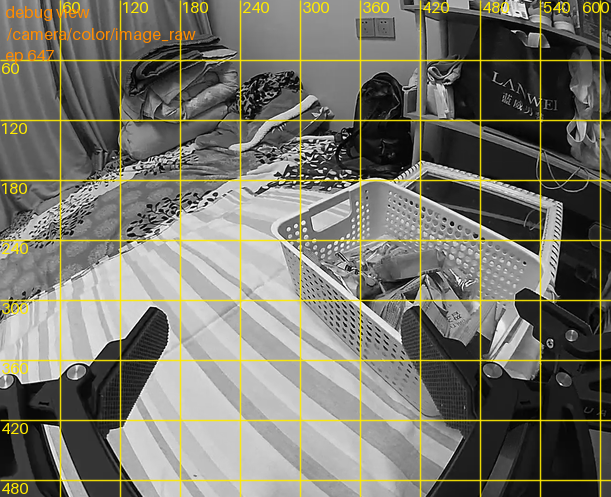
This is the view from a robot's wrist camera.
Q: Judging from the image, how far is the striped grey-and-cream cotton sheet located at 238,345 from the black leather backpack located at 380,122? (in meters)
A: approximately 0.786 metres
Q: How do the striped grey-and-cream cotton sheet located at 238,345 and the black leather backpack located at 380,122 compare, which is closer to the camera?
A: the striped grey-and-cream cotton sheet
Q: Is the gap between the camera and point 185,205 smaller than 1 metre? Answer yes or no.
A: yes
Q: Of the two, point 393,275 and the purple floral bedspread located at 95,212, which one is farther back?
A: the purple floral bedspread located at 95,212
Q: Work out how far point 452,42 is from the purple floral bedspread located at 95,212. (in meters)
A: approximately 1.362 metres
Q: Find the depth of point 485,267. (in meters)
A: approximately 0.307 metres
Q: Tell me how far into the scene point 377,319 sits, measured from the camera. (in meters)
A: approximately 0.224 metres
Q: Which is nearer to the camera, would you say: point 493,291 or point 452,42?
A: point 493,291
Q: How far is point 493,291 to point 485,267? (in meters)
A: approximately 0.035 metres
